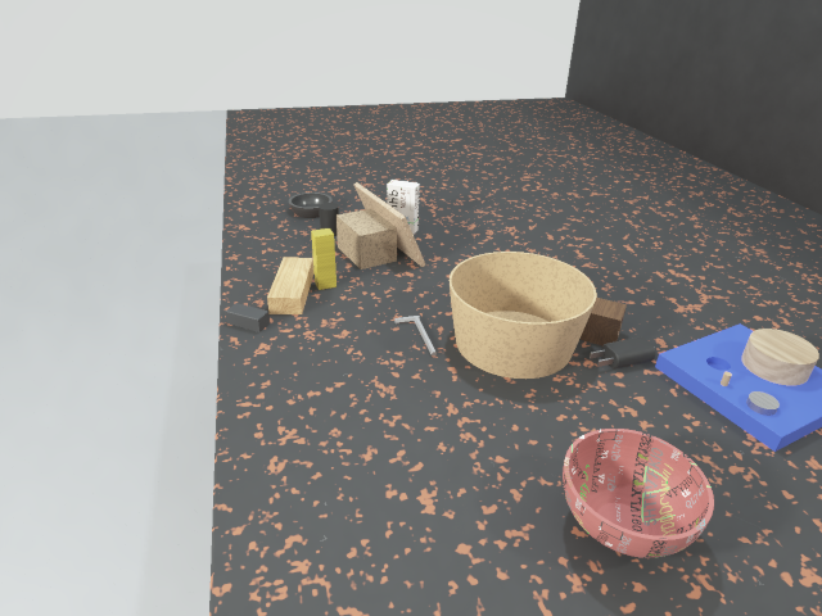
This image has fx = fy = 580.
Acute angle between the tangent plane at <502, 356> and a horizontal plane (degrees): 80
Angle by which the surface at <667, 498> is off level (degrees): 50
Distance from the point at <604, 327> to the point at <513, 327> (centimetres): 12.6
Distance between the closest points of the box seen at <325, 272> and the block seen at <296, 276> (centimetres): 0.5
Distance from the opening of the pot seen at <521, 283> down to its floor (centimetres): 6.4
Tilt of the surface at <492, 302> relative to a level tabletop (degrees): 80
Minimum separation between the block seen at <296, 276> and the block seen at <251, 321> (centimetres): 1.5
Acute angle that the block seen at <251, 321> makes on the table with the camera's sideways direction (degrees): 22
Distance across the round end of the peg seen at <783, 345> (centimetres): 5.4
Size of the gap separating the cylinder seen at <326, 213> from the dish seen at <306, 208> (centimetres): 3.6
